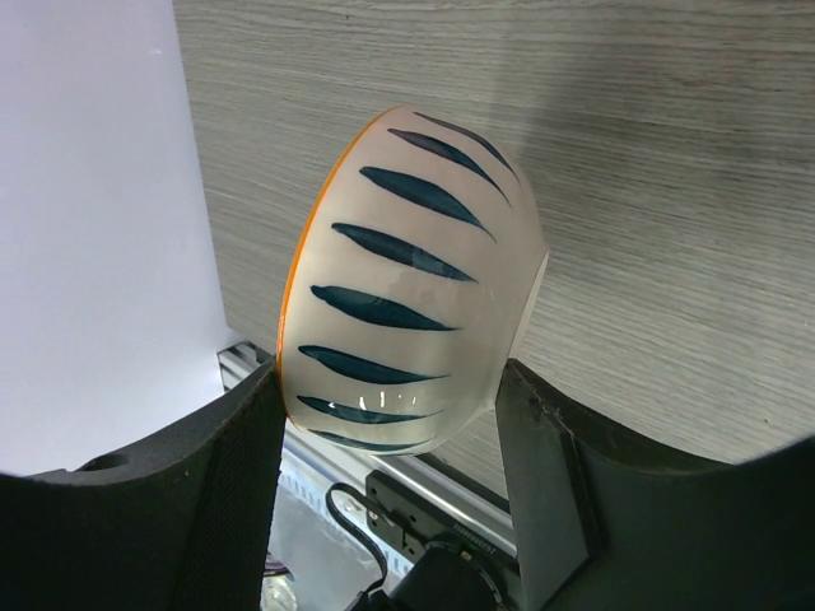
Give me the depth of the striped bowl at column 420, row 261. Answer in a sentence. -> The picture puts the striped bowl at column 420, row 261 at a depth of 11.6 cm.
Check whether the width of the striped bowl at column 420, row 261 is under 4 cm. Reply YES or NO. -> NO
how long is the striped bowl at column 420, row 261
Answer in a sentence. -> Based on the photo, the length of the striped bowl at column 420, row 261 is estimated at 9.0 cm.
